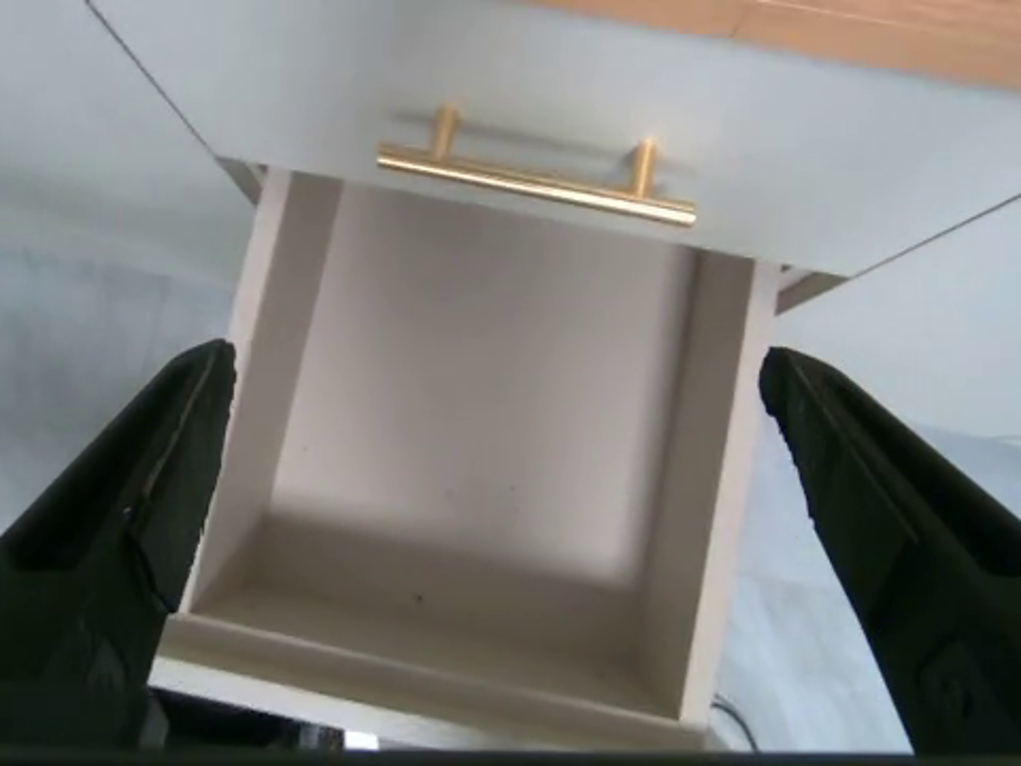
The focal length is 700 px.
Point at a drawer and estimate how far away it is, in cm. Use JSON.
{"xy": [830, 158], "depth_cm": 27.3}
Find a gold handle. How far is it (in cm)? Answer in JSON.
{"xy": [434, 162], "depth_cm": 31.4}
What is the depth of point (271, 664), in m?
0.44
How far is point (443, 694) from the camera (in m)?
0.43
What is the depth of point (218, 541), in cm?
49.1
